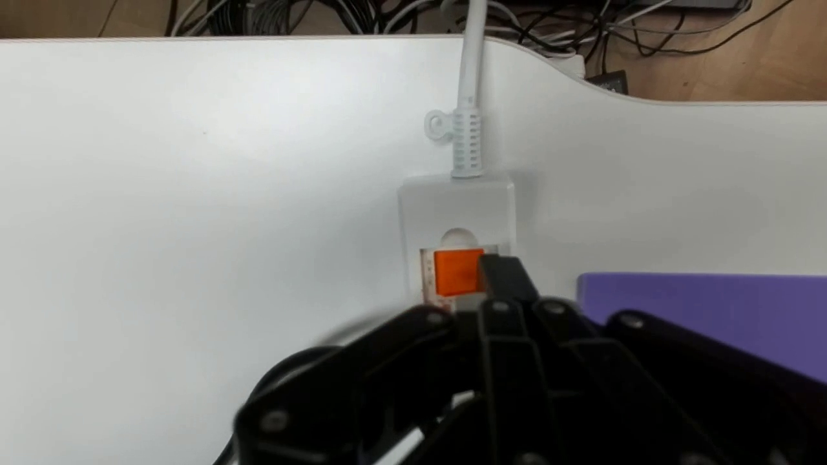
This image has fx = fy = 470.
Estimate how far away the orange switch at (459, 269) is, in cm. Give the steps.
Physical size ≈ 2.0 cm
Edges: (458, 250), (461, 294)
Size in pixels = sqrt((461 - 458)^2 + (294 - 250)^2) = 44 px
Distance = focal length * physical size / size in pixels = 470 * 2.0 / 44 = 21.4 cm
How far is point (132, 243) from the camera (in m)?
0.250
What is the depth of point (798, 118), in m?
0.214
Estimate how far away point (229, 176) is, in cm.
23.8
